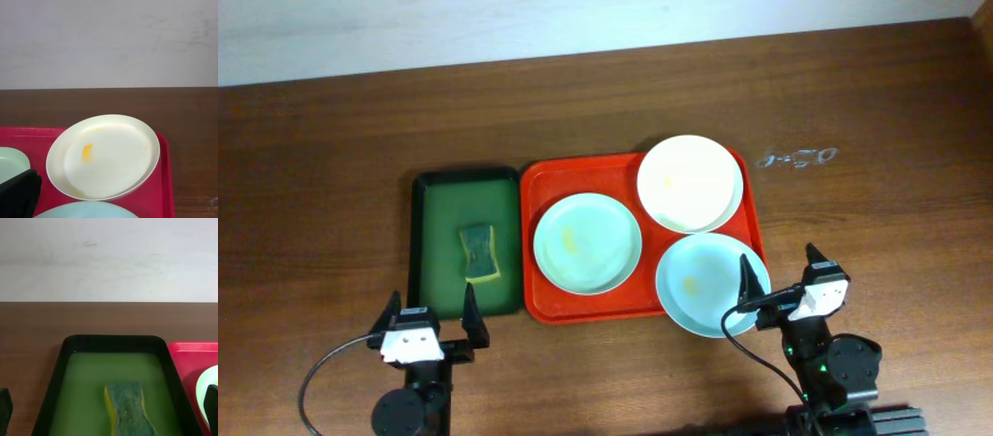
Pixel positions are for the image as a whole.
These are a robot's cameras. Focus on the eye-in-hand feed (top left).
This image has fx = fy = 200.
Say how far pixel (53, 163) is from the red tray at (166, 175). Straight line: 7.1 in.
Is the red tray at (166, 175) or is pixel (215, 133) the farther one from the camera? It's pixel (215, 133).
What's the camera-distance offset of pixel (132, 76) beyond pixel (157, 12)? Something like 3.9 in.
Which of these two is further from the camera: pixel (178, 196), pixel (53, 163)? Pixel (53, 163), I'd say.
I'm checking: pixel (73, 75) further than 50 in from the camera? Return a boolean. False
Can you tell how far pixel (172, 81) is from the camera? 23.4 in.
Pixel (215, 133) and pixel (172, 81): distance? ~10.1 in
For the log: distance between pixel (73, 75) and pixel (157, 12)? About 12.5 in, straight-line.
